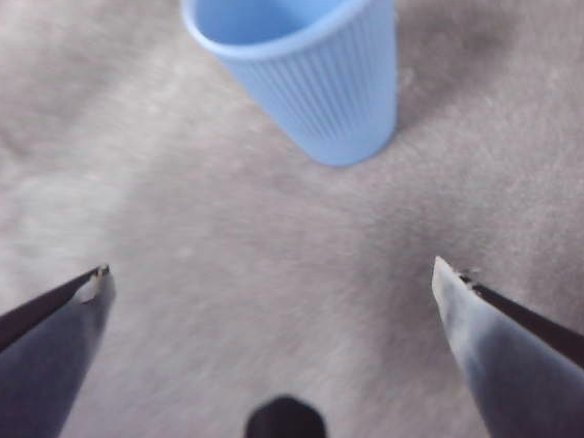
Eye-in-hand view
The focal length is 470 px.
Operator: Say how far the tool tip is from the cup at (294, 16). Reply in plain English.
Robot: Measured at the fingertips, my distance to the cup at (294, 16) is 15.0 cm.
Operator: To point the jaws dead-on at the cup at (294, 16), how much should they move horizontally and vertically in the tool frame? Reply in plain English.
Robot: To center the cup at (294, 16) on the tool axis, the gripper moves 0.8 cm to the right and 6.8 cm up.
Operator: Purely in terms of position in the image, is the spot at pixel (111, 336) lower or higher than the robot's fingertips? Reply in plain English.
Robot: In the image, the spot at pixel (111, 336) appears lower than the robot's fingertips.
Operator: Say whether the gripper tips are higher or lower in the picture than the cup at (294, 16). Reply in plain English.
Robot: The gripper tips are lower in the picture.
